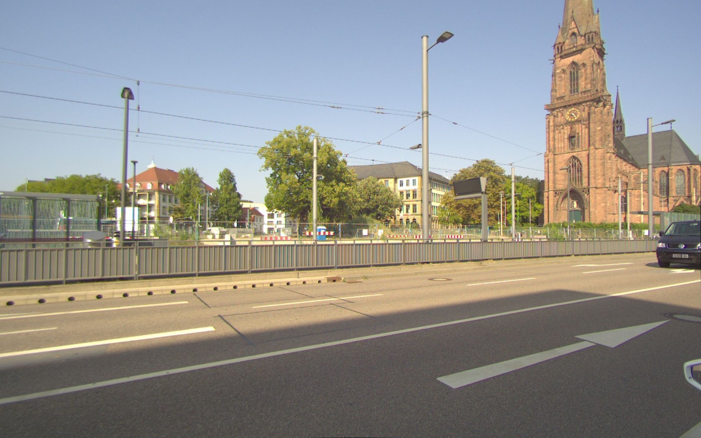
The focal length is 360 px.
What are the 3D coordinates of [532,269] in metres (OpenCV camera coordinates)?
(6.39, 1.65, 12.77)

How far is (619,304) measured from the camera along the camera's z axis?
6.68 meters

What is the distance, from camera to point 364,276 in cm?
1145

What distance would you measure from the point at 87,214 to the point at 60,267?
11.0m

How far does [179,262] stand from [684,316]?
35.3 ft

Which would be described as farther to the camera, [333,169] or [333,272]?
[333,169]

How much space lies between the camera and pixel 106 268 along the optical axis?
28.8ft

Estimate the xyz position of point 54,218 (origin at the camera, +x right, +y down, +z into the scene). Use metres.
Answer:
(-13.85, -0.17, 16.69)

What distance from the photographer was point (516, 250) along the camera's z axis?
16957 millimetres

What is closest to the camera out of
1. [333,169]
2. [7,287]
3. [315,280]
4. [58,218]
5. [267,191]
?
[7,287]

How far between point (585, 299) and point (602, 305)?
513 millimetres

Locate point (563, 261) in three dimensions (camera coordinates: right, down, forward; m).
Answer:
(9.62, 1.73, 16.44)

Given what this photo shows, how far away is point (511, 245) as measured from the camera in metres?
16.7

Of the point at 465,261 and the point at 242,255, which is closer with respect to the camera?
the point at 242,255

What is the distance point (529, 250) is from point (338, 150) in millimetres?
59884

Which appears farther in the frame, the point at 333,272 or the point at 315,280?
the point at 333,272

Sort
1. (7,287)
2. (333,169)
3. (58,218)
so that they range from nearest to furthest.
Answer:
(7,287) < (58,218) < (333,169)

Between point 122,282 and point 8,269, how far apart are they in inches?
84.4

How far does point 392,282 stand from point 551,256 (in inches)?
459

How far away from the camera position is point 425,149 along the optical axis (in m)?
14.3

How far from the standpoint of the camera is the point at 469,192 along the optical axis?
1646 centimetres

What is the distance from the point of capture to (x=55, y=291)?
799cm

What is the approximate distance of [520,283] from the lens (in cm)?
928
